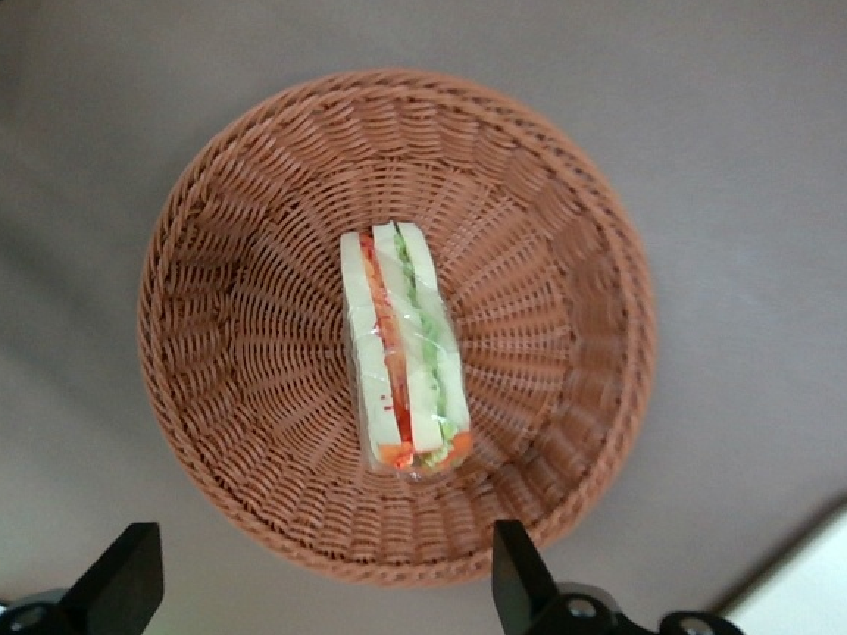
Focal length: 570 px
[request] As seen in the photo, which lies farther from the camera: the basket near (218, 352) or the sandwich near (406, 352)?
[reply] The basket
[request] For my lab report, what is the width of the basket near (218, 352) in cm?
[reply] 29 cm
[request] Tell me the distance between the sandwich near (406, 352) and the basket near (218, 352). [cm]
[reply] 16 cm
